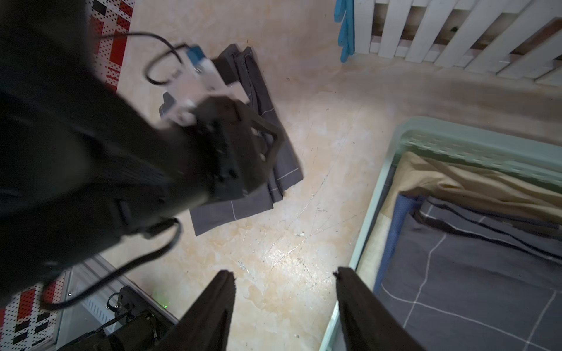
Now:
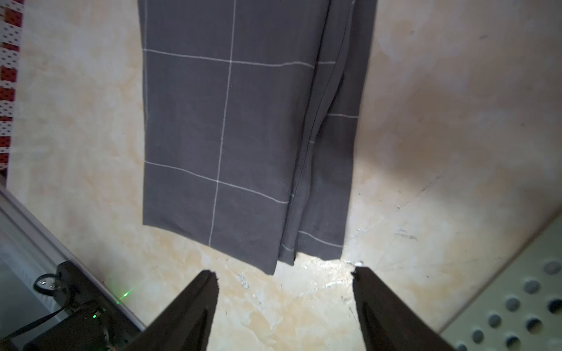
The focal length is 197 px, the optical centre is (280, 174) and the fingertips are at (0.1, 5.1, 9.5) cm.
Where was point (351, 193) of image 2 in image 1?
[289, 194]
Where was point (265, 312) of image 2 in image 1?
[257, 284]
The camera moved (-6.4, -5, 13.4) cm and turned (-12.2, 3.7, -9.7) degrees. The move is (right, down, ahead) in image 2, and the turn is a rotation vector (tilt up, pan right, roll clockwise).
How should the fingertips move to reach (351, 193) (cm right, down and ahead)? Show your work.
Same point in image 1: (289, 194)
Lens distortion: small
With the camera's turn undone = (289, 194) rotated by (12.2, -3.7, 9.7) degrees = (276, 152)
Disparity in x = 276 - 351 = -75 px
Pixels from centre = 276 - 280 = -4 px
Depth = (focal length × move right - pixels from centre × move ahead) / disparity = (197 × (-6.4) - (-4) × 13.4) / (-75) = (-1260.8 - (-53.6)) / (-75) = -1207.2 / (-75) = 16.1 cm
Right of the camera = (x - centre x) × depth / focal length = (351 - 280) × 16.1 / 197 = 5.8 cm
Down from the camera = (y - centre y) × depth / focal length = (193 - 174) × 16.1 / 197 = 1.6 cm
Offset = (right, down, depth) - fingertips = (5.8, 1.6, 16.1) - (0.1, 5.1, 9.5) = (5.7, -3.5, 6.6) cm
Between the fingers? no
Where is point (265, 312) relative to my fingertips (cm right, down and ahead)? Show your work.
Same point in image 1: (257, 284)
Lens distortion: small
With the camera's turn undone = (257, 284) rotated by (12.2, -3.7, 9.7) degrees = (233, 229)
Disparity in y = 229 - 312 = -83 px
Pixels from centre = 229 - 174 = 55 px
Depth = (focal length × move down - pixels from centre × move ahead) / disparity = (197 × (-5) - 55 × 13.4) / (-83) = (-985 - 737) / (-83) = -1722 / (-83) = 20.7 cm
Right of the camera ≈ -1.6 cm
Down from the camera ≈ 13.6 cm
Offset = (right, down, depth) - fingertips = (-1.6, 13.6, 20.7) - (0.1, 5.1, 9.5) = (-1.7, 8.5, 11.2) cm
Between the fingers? no
